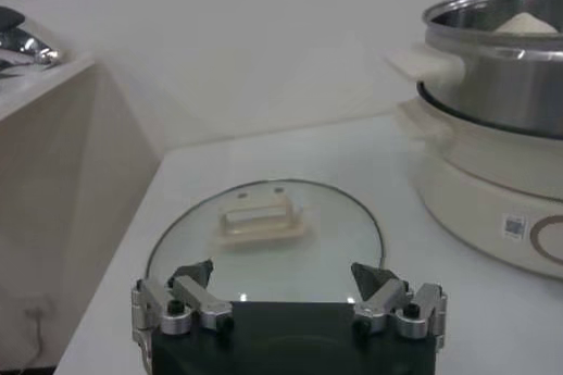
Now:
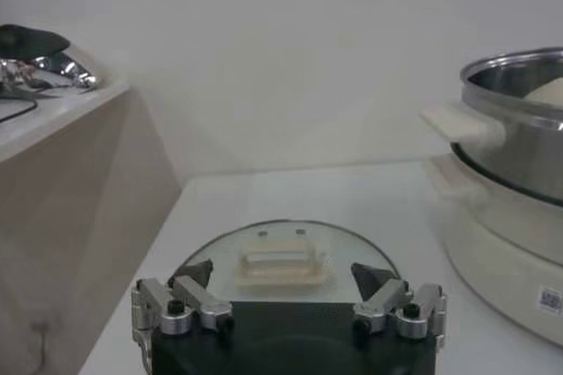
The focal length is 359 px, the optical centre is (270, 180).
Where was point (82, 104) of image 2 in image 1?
[45, 80]
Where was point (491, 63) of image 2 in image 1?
[453, 5]
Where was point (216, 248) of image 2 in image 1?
[198, 213]
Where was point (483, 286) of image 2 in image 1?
[454, 223]
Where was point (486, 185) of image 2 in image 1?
[451, 123]
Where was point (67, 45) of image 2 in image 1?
[22, 19]
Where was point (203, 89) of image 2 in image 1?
[171, 57]
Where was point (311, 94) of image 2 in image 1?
[281, 54]
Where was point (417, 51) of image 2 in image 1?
[384, 2]
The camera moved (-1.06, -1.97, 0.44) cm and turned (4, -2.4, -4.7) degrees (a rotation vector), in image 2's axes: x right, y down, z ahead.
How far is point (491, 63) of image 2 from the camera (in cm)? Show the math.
Same point in image 1: (453, 5)
Lens distortion: small
Corrected for the turn = (453, 5) rotated by (-4, 2.4, 4.7) degrees = (479, 47)
Parallax in y = 47 - 63 = -16 px
Pixels from centre = 47 - 180 = -133 px
Depth = (focal length * move down - pixels from centre * move ahead) / parallax = (359 * (-1.97) - (-133) * 0.44) / (-16) = (-707.23 - (-58.52)) / (-16) = -648.71 / (-16) = 40.5 cm
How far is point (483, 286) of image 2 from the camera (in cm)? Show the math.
Same point in image 1: (454, 223)
Lens distortion: small
Corrected for the turn = (454, 223) rotated by (-4, 2.4, 4.7) degrees = (470, 266)
Parallax in y = 266 - 286 = -20 px
Pixels from centre = 266 - 180 = 86 px
Depth = (focal length * move down - pixels from centre * move ahead) / parallax = (359 * (-1.97) - 86 * 0.44) / (-20) = (-707.23 - 37.84) / (-20) = -745.07 / (-20) = 37.3 cm
